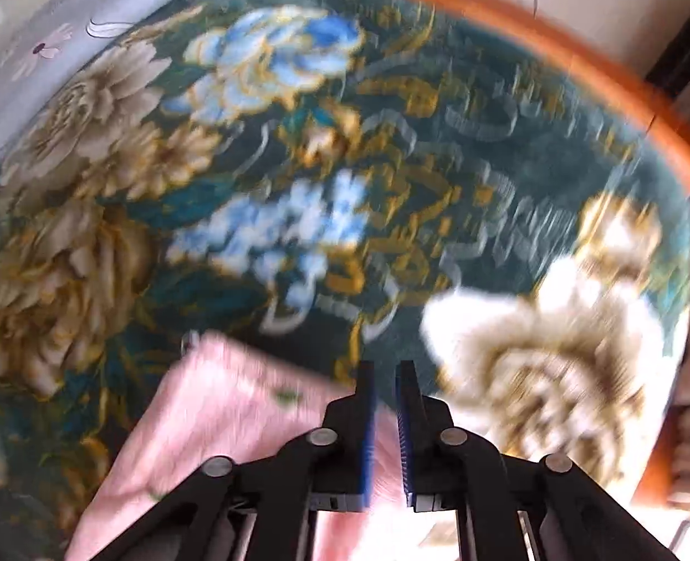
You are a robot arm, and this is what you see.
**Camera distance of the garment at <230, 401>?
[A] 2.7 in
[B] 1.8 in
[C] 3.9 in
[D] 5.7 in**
[D] 5.7 in

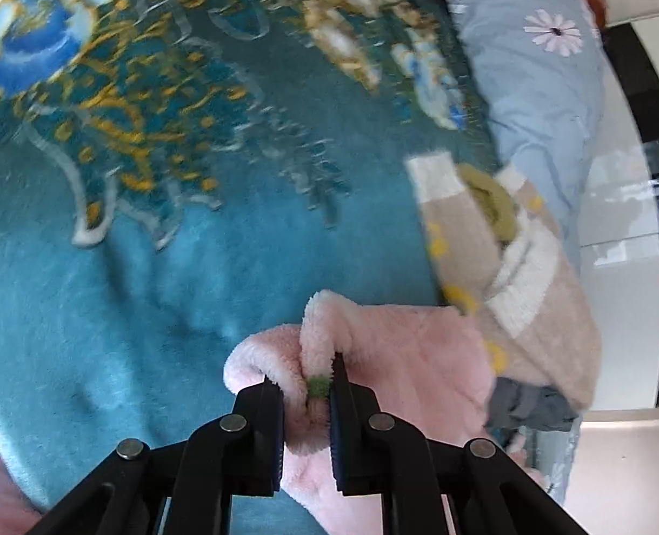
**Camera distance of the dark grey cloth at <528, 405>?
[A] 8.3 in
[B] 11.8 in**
[B] 11.8 in

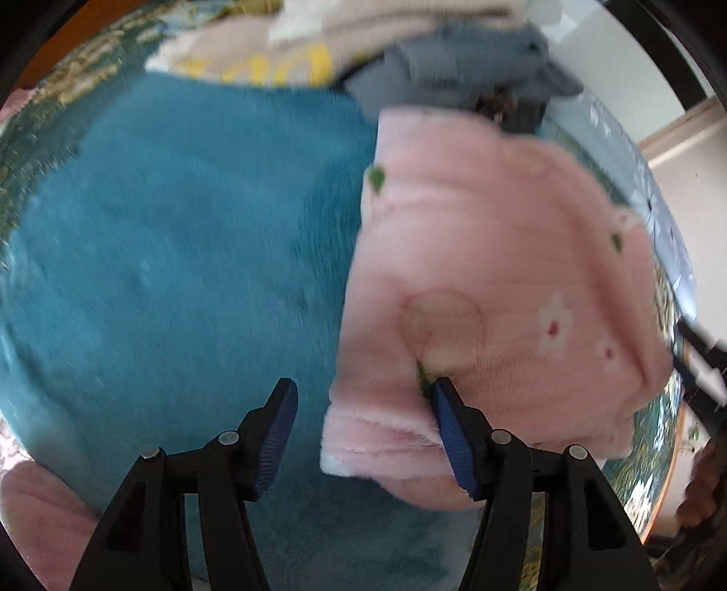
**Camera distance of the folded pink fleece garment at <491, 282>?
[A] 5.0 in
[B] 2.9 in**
[A] 5.0 in

